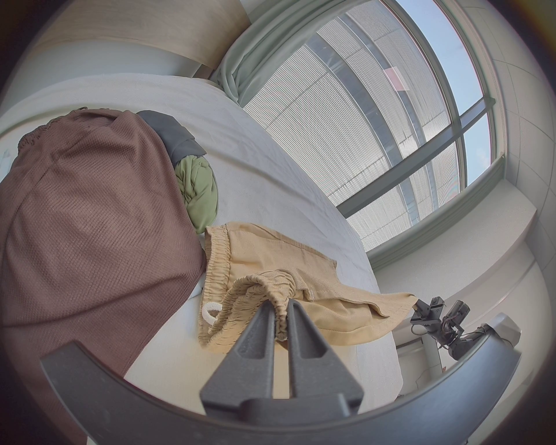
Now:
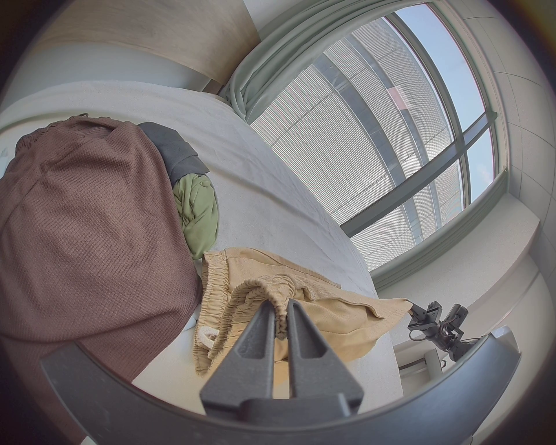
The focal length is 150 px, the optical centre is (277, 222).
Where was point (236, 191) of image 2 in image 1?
[233, 172]
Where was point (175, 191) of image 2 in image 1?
[176, 171]
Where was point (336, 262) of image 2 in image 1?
[332, 240]
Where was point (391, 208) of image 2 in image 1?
[387, 188]
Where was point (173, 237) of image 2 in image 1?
[178, 213]
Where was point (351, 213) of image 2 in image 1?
[348, 194]
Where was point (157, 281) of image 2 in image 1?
[165, 250]
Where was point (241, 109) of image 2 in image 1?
[233, 92]
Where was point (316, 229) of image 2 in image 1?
[312, 208]
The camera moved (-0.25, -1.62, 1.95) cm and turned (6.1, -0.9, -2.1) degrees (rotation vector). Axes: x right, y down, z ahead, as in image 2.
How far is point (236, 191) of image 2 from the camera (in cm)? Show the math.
In image 1: (233, 172)
Lens distortion: small
Without the rotation = (233, 172) rotated by (-6.1, 0.9, 2.1) degrees = (238, 188)
Shift in y = 188 − 191 = -3 px, too small to triangulate
Depth by eye ≈ 35.8 cm
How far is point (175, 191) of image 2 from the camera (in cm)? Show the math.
In image 1: (176, 171)
Lens distortion: too large to triangulate
Depth by eye ≈ 17.9 cm
